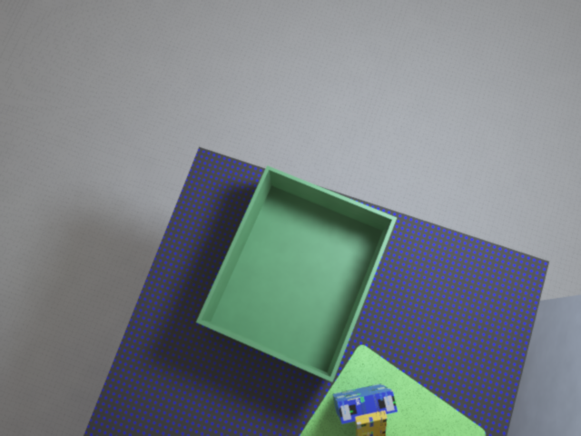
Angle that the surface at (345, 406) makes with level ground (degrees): 1
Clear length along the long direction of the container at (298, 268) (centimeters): 34.3
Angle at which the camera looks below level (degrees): 78
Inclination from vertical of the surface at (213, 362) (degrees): 90
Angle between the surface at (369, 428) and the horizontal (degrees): 61
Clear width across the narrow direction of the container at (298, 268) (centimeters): 28.1
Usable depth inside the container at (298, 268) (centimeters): 12.5
